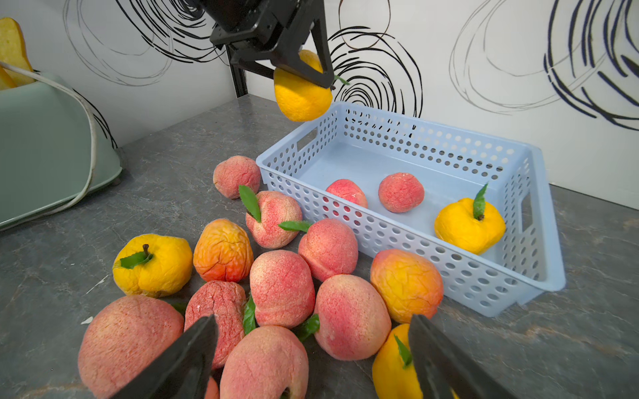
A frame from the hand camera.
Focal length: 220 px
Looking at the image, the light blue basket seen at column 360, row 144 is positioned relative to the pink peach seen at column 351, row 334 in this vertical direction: up.
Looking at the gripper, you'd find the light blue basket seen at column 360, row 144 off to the right in this shot.
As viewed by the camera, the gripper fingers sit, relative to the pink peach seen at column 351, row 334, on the left.
